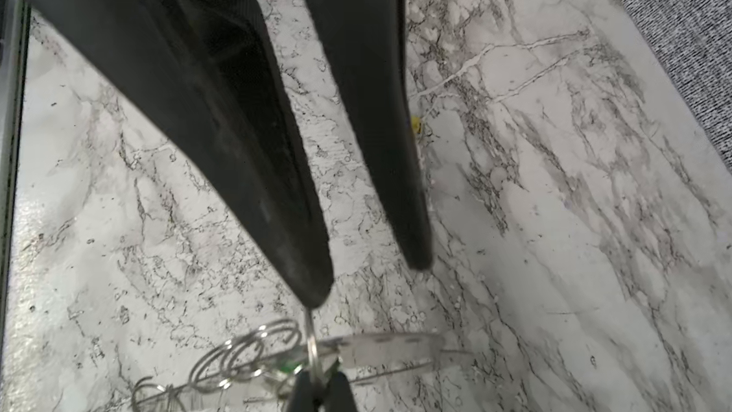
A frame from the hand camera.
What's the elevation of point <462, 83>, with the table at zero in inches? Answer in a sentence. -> Its height is 0.0 inches.
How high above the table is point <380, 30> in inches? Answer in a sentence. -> It's 11.3 inches up.
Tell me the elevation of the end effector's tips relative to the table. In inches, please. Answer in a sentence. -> I'd estimate 8.9 inches.
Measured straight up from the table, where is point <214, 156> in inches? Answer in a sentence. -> It's 10.4 inches up.
